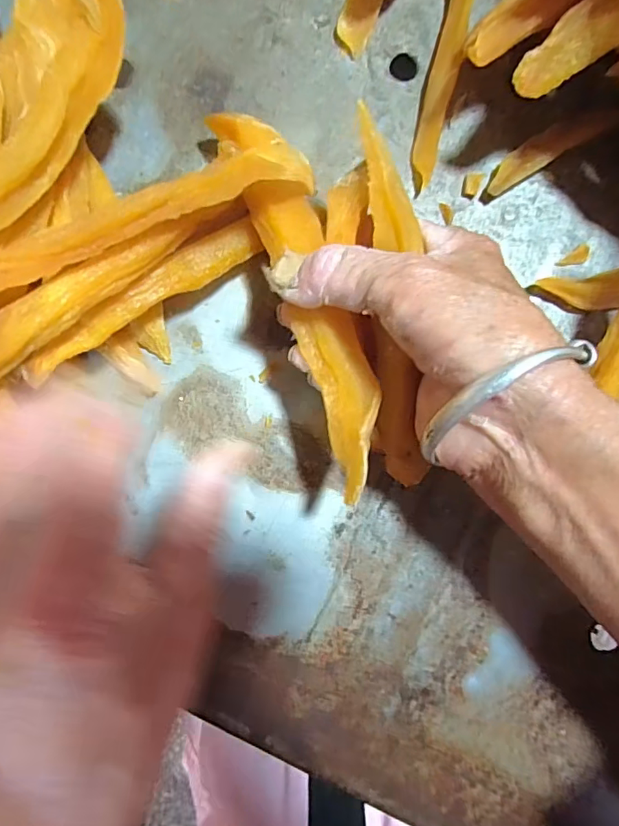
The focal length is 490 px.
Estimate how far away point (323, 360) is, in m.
0.193
